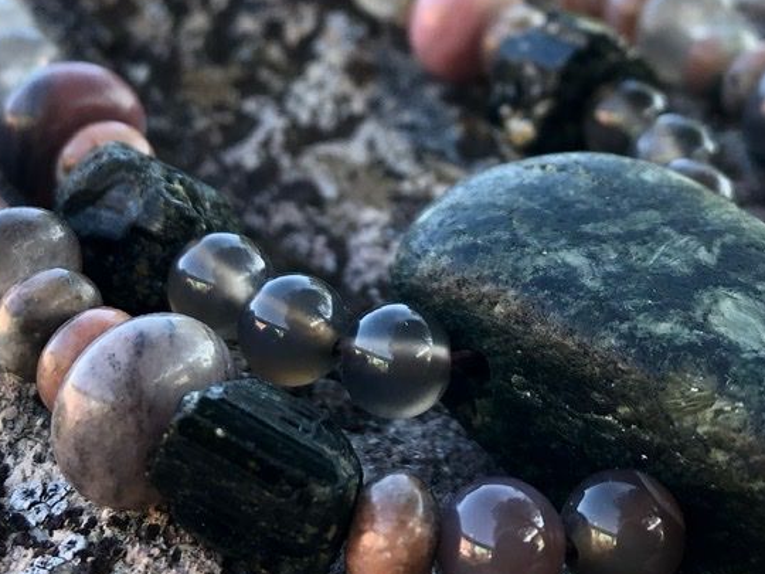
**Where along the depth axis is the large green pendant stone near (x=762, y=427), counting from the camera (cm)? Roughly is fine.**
11

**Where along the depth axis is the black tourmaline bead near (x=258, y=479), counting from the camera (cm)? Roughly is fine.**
11

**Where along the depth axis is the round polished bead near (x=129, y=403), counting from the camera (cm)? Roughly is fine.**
12

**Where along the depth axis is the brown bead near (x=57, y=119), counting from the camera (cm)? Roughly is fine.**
15

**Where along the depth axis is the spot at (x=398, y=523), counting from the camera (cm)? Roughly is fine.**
12

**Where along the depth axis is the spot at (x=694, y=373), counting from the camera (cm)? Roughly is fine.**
12

